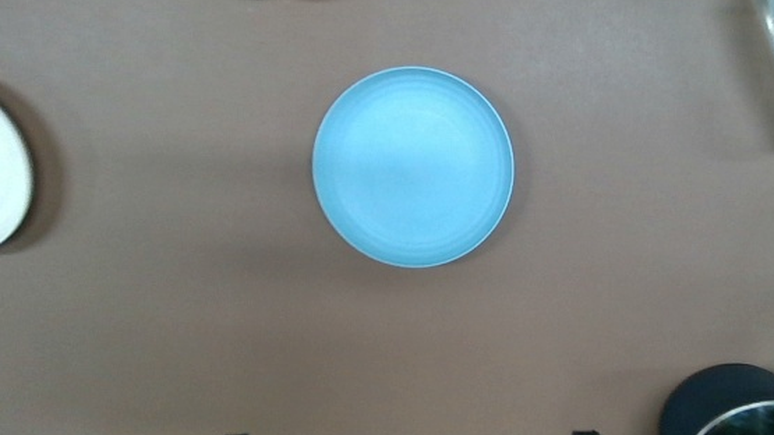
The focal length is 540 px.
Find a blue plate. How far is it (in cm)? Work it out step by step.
Pixel: (413, 163)
Edges: (313, 167), (512, 167)
Size in the image = 512 − 313 = 199 px
True size ≈ 20.0 cm
Distance from the camera = focal length × true size / size in the image = 540 × 20.0 / 199 = 54.3 cm
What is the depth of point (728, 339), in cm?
58.0
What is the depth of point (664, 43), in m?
0.509
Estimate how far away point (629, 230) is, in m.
0.557
